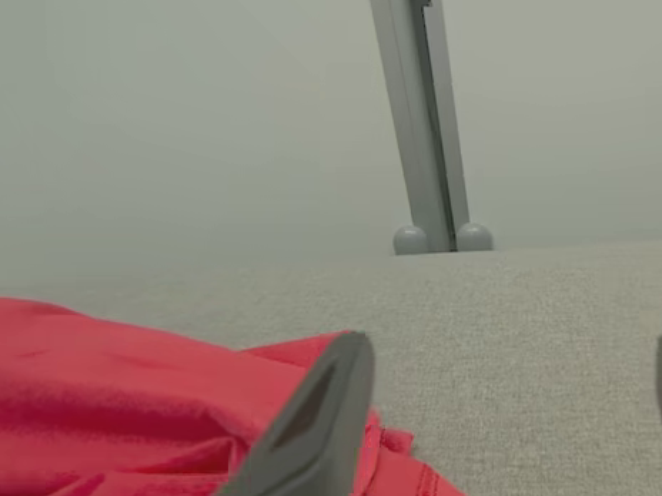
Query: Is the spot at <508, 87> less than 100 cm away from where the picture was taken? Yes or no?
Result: yes
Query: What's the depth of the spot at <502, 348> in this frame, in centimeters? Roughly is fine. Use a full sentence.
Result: The camera sees the spot at <502, 348> at a depth of 33 cm.
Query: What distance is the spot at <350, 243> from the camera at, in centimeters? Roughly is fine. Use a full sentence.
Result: The picture puts the spot at <350, 243> at a depth of 82 cm.
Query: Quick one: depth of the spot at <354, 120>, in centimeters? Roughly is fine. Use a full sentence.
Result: Looking through the camera, the spot at <354, 120> is about 76 cm away.
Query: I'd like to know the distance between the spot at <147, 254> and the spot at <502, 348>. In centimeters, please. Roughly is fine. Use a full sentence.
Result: As the crow flies, the spot at <147, 254> to the spot at <502, 348> is 64 cm.
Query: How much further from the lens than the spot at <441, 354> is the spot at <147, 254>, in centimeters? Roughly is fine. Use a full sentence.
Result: Along the optical axis, the spot at <147, 254> is offset behind the spot at <441, 354> by 56 cm.
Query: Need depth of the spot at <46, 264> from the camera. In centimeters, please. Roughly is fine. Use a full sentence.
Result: The spot at <46, 264> sits 94 cm from the camera.
